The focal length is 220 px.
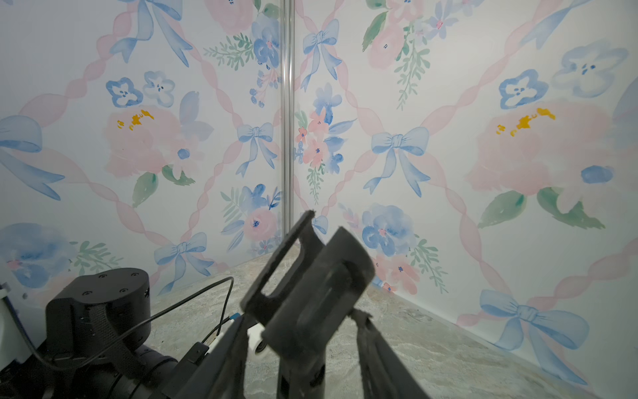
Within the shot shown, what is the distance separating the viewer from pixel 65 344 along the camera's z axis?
0.192m

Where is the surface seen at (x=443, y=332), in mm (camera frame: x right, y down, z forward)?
(298, 266, 479)

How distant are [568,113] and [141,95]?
823 millimetres

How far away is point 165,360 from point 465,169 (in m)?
0.580

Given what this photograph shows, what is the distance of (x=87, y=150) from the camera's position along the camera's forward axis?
464 mm

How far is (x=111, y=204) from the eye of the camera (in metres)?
0.506

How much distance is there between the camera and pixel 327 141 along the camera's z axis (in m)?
0.719

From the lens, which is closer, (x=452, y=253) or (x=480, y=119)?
(x=480, y=119)

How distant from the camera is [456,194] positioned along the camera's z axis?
489mm

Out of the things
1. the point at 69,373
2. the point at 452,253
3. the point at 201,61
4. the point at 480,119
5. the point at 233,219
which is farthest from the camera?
the point at 233,219

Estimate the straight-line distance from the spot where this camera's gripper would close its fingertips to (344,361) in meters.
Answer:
0.394

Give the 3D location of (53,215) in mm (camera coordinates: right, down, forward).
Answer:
(-503, 29, 445)

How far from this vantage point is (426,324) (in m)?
0.500

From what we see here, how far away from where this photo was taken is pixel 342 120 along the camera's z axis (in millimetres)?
669

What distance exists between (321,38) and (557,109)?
576 mm

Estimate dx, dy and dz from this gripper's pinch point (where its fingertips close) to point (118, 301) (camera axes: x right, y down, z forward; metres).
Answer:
(-0.162, 0.031, 0.097)

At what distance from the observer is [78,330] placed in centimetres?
18.9

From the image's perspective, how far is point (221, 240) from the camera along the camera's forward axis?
28.50 inches

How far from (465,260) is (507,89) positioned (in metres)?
0.325

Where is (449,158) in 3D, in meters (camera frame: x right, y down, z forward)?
(0.316, -0.085, 0.489)

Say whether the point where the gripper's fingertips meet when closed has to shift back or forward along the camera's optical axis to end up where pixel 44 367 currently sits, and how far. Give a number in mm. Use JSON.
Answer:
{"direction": "forward", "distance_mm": 93}

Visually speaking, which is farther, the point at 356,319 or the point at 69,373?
the point at 69,373

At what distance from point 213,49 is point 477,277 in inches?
32.65

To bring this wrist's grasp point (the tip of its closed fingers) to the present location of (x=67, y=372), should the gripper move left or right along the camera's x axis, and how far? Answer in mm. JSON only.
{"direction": "left", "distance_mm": 214}

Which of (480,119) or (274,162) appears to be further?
(274,162)

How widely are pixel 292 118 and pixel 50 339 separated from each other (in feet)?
2.456

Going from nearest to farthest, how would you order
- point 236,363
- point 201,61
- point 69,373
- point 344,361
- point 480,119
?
point 236,363, point 69,373, point 344,361, point 480,119, point 201,61
